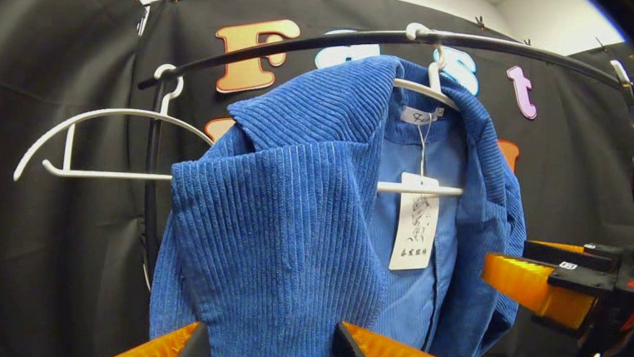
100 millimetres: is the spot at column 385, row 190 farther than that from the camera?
yes
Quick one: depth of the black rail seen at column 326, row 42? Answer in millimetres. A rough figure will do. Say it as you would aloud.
two hundred sixty-four millimetres
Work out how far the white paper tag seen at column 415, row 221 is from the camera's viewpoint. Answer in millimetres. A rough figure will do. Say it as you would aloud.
two hundred twenty-one millimetres
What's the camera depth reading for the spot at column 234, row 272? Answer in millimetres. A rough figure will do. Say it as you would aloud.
one hundred eleven millimetres
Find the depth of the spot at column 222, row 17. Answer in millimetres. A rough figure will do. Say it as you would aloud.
eight hundred twenty millimetres
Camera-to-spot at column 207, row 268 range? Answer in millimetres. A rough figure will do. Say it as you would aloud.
one hundred eight millimetres
